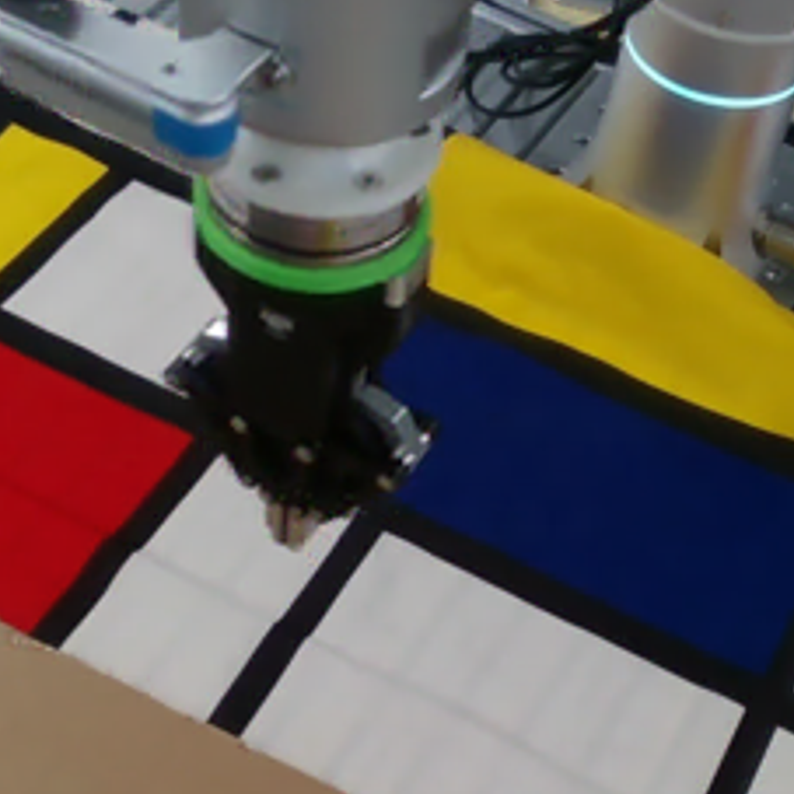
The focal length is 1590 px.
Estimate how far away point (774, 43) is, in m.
0.98
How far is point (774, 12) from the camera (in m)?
0.96
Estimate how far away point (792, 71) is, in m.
1.01
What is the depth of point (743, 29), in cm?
97.2
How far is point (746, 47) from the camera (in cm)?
98.2
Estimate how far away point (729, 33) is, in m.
0.98
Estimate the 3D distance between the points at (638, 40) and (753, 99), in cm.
8.5
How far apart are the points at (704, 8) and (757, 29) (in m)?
0.04
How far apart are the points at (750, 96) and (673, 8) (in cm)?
7.6
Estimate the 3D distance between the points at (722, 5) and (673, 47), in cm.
4.7
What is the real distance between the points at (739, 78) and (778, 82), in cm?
2.8
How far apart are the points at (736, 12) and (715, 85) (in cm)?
5.3
